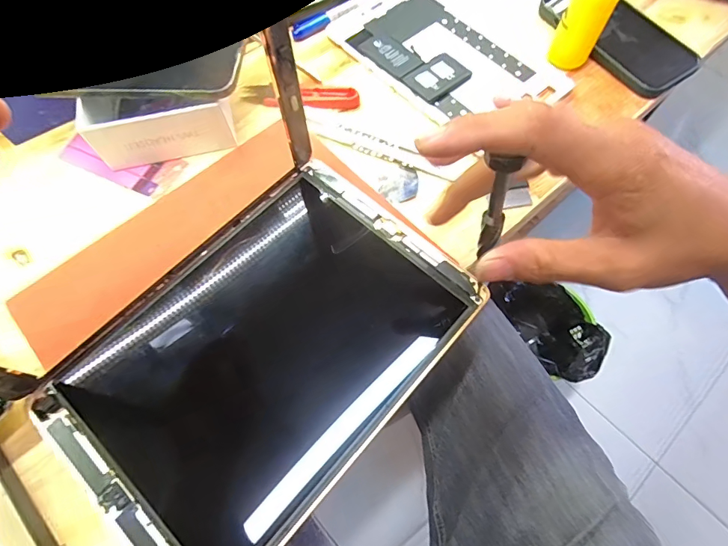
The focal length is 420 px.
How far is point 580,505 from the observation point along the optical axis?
1.213 ft

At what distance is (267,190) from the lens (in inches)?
12.04

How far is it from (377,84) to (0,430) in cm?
36.5

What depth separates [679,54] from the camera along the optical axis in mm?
366

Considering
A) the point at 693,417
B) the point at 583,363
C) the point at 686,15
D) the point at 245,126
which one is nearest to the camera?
the point at 245,126

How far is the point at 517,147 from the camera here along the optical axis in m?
0.160

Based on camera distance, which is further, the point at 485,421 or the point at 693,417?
the point at 693,417

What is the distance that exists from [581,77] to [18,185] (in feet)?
1.576

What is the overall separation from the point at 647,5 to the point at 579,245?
1.191ft

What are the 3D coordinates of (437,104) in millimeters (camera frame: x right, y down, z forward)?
(62, -143, 353)

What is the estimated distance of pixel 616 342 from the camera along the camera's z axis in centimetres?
94.5

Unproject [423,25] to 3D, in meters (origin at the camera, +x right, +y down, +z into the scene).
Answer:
(0.057, -0.233, 0.393)

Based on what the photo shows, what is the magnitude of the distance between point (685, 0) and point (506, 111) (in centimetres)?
40.0

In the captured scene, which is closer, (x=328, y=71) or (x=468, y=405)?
(x=328, y=71)

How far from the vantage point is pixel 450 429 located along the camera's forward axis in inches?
17.25

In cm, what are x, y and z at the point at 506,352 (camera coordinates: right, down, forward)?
(15.2, 8.4, 44.0)

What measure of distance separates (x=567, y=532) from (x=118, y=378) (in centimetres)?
39.4

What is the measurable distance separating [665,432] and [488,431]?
0.720m

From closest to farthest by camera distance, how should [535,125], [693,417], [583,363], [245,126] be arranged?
1. [535,125]
2. [245,126]
3. [583,363]
4. [693,417]

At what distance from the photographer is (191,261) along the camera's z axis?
291 millimetres

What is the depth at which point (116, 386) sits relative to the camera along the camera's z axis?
1.044 ft

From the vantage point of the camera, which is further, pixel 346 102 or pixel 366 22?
pixel 366 22

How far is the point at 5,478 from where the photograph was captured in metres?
0.241
